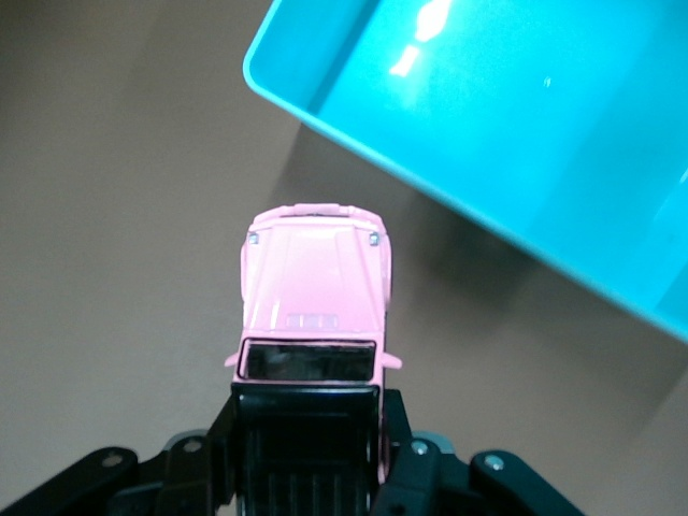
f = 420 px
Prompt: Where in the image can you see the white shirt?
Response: No white shirt in view

Prompt: how far away is the turquoise bin near (x=517, y=129) from the spot at pixel (x=36, y=305)
Report lengths in inches. Leave out the unit.
Response: 15.6

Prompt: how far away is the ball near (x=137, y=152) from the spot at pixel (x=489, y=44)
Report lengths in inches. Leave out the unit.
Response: Not found

Prompt: Depth ordering question: the spot at pixel (x=66, y=267) in front of the pink jeep toy relative to the camera?
Response: Nope

Prompt: How far away from the viewer does the spot at pixel (x=488, y=329) sit (inches)? Leave out the unit.
Response: 12.0

Prompt: Find how much deeper the spot at pixel (x=229, y=148) is than the spot at pixel (x=86, y=460) in this image. Report lengths in inches. Leave out the unit.
Response: 8.2

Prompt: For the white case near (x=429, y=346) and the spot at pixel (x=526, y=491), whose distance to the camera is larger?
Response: Not found

